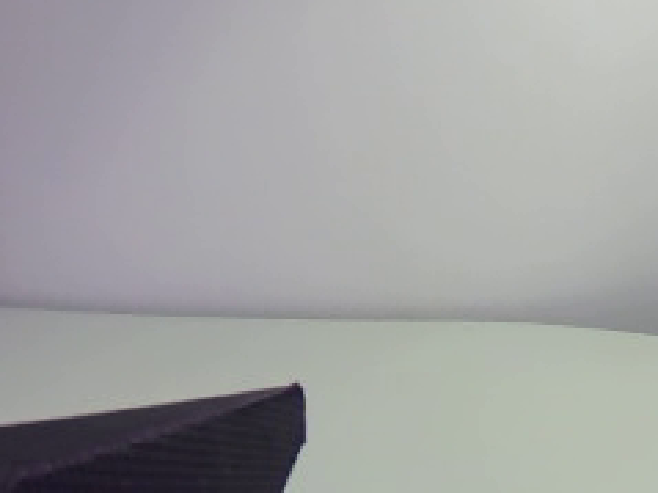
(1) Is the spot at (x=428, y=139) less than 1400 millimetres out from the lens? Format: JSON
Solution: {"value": true}
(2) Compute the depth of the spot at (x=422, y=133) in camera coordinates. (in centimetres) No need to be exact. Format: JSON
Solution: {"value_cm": 75}
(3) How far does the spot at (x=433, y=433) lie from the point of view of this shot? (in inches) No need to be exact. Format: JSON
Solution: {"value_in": 19}
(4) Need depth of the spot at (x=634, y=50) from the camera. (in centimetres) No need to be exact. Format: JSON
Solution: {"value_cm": 71}
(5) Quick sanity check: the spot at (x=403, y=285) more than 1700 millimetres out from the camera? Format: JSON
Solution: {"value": false}
